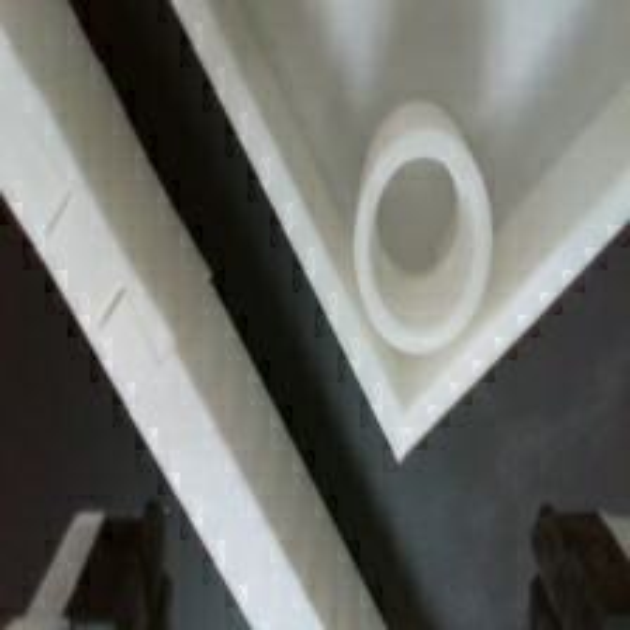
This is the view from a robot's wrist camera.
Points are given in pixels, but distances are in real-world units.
> Checking: how far is point (40, 487) from point (352, 499)? Round it. Say it as you would aloud.
twelve centimetres
> Checking: how far is point (378, 307) from point (440, 521)? Round it. Say it as you would aloud.
seven centimetres
> Checking: how far is point (257, 510) from point (459, 493)? Round it. Say it as you would aloud.
seven centimetres
> Which has the larger distance to the camera, point (575, 63) or point (352, 499)?
point (352, 499)
